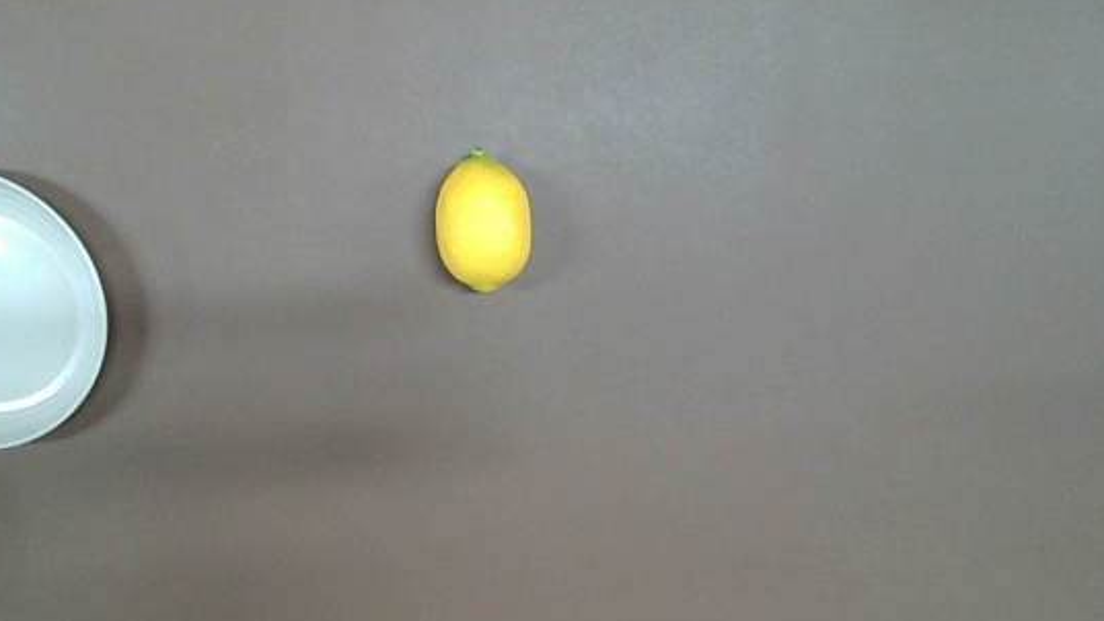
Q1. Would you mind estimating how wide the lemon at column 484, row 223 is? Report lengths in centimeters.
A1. 6 centimeters

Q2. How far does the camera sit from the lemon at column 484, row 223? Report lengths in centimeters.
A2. 50 centimeters

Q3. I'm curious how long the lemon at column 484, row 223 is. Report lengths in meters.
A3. 0.09 meters

